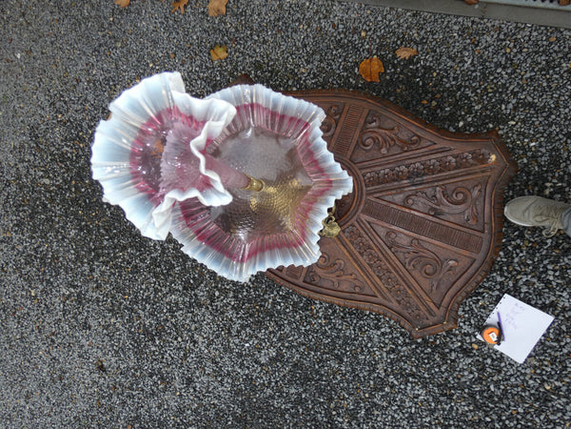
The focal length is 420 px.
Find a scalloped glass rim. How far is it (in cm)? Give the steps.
Location: (315, 205)
Edge pixels: (229, 277), (307, 102)
Apparent span = √((307 - 229)² + (277 - 102)²) = 192 px
Real span ≈ 32.9 cm
Distance = focal length · real span / apparent span = 420 · 32.9 / 192 = 72.0 cm
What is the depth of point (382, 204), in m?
1.08
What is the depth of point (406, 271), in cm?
110.0
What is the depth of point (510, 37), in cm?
102.8
